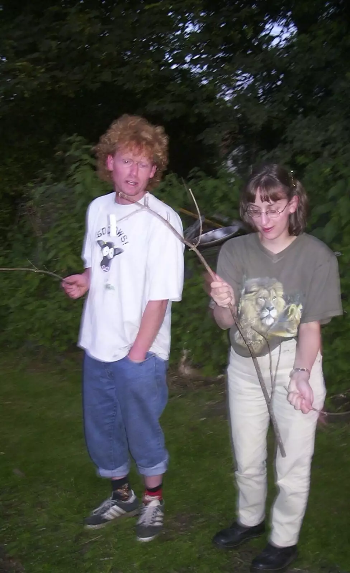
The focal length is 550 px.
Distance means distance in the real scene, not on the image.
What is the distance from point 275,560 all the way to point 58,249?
366cm

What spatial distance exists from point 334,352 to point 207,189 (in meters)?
2.09

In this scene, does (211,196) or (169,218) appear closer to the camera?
(169,218)

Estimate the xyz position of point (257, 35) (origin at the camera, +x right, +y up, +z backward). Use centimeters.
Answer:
(115, 351, -767)

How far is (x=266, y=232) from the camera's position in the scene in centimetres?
204

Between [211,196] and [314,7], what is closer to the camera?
[211,196]

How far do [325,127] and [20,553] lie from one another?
17.7ft

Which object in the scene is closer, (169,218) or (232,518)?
(169,218)

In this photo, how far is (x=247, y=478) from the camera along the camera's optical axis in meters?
2.32

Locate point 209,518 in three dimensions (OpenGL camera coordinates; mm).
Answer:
(175, -1187, -2812)

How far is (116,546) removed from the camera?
261 cm

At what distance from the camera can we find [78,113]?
9891mm

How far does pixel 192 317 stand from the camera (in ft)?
14.3

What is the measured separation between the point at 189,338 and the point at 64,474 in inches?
60.2

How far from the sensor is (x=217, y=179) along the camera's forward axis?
17.3ft

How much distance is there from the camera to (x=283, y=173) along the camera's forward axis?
2045 millimetres

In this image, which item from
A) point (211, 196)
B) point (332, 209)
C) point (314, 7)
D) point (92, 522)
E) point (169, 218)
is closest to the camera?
point (169, 218)

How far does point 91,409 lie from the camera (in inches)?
99.0

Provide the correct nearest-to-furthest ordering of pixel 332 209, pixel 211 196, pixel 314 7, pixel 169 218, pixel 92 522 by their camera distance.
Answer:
pixel 169 218, pixel 92 522, pixel 332 209, pixel 211 196, pixel 314 7

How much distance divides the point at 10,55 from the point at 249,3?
3557mm

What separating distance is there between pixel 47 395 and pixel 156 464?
2.26 metres

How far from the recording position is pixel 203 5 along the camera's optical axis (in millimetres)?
7762

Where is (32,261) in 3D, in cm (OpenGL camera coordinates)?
(-151, 26, -583)
